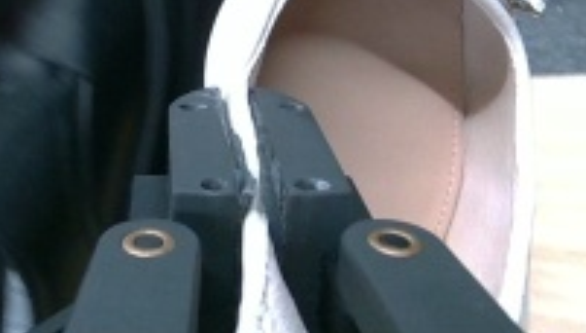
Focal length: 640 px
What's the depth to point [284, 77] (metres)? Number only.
0.167

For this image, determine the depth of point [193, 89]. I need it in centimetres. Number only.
26.4

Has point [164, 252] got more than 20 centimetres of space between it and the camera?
no

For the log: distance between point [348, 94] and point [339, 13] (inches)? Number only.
0.8

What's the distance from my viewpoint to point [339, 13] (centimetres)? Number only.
16.6

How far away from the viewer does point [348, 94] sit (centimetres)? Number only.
17.1

